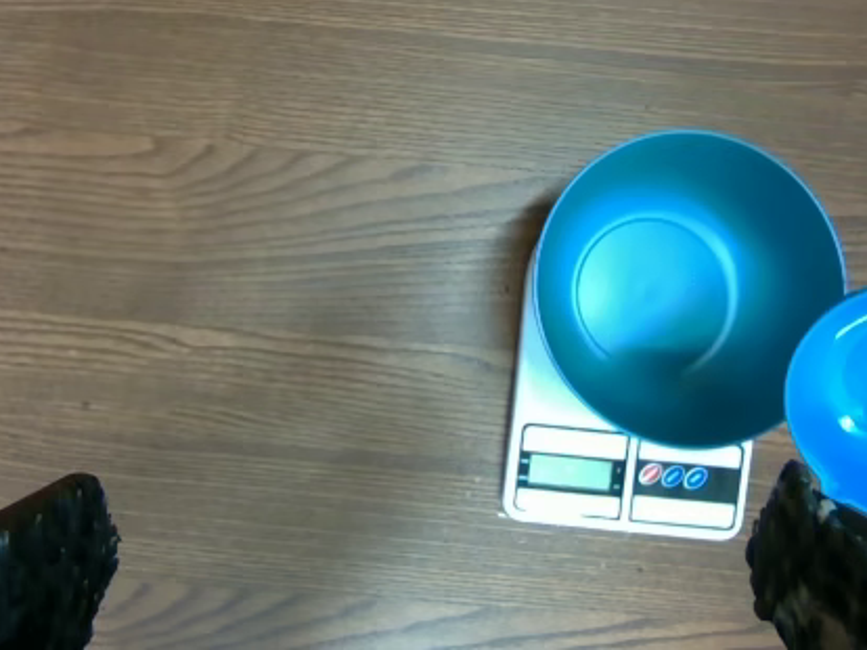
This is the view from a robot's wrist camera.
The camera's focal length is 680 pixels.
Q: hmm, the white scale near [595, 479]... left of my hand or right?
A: right
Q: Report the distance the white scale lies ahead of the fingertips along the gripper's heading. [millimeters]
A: 255 millimeters
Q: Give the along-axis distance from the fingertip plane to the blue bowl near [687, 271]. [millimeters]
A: 306 millimeters
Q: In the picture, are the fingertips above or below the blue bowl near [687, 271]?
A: below
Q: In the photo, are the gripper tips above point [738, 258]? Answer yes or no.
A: no
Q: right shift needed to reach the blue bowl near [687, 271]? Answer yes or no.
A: yes
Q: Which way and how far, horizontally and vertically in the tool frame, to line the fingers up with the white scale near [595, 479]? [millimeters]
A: 94 millimeters right, then 230 millimeters down
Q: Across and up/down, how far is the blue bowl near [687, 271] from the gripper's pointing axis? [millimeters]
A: 148 millimeters right, then 111 millimeters down
